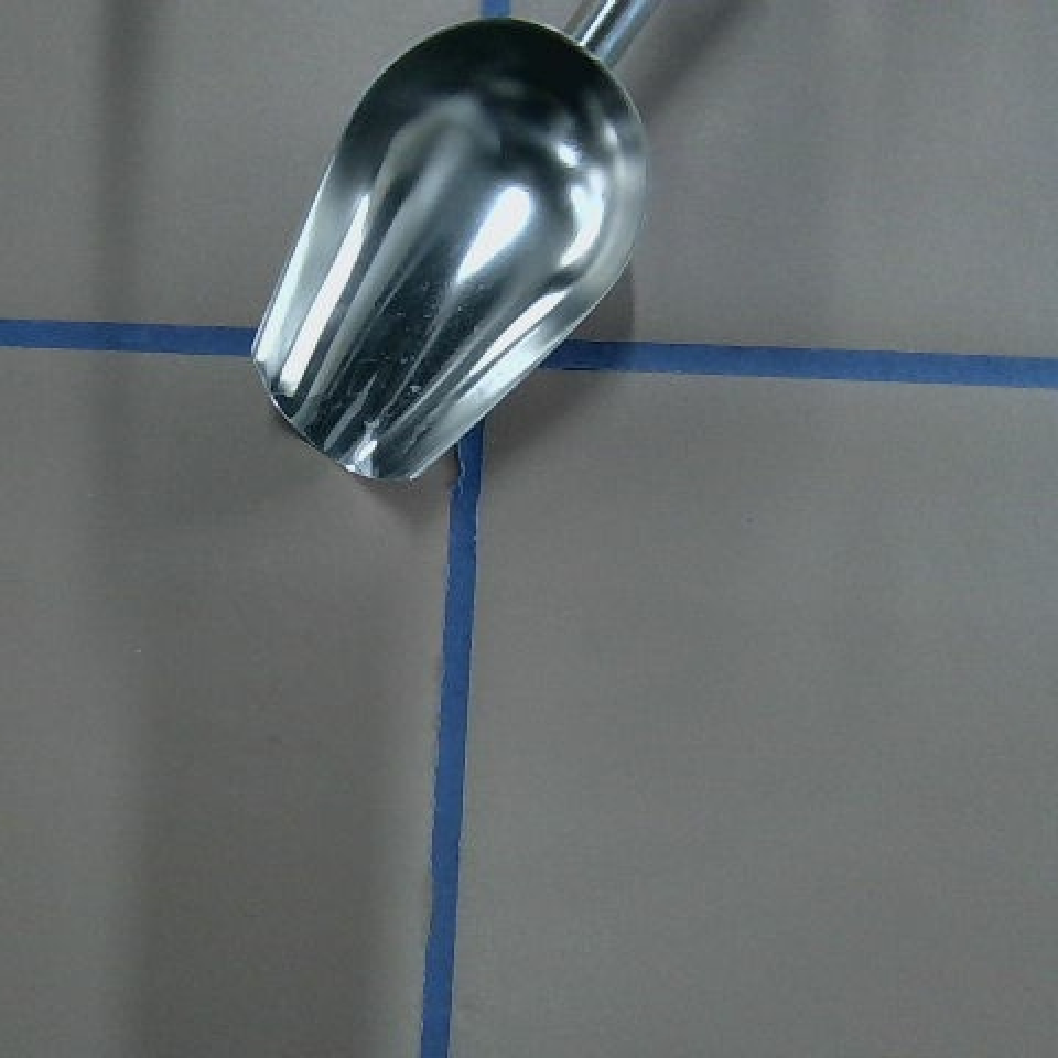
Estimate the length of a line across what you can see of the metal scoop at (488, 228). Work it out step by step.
Real size: about 9.6 cm
Edge pixels: (333, 159), (614, 285)
Size in the image = sqrt((614 - 333)^2 + (285 - 159)^2) = 308 px
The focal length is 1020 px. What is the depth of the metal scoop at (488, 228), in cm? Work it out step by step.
Distance from the camera = focal length * real size / size in the image = 1020 * 9.6 / 308 = 31.8 cm
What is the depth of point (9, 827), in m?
0.364
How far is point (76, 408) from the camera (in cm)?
36.2
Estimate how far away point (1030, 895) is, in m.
0.331
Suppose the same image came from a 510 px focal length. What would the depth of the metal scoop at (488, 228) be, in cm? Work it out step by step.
Distance from the camera = focal length * real size / size in the image = 510 * 9.6 / 308 = 15.9 cm
